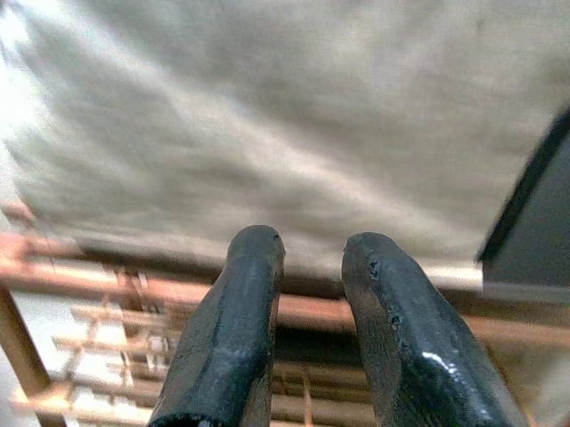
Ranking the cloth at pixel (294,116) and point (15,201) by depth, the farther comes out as point (15,201).
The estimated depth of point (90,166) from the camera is 8.9 in.
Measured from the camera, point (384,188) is 9.0 in away.
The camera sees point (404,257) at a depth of 3.0 in.
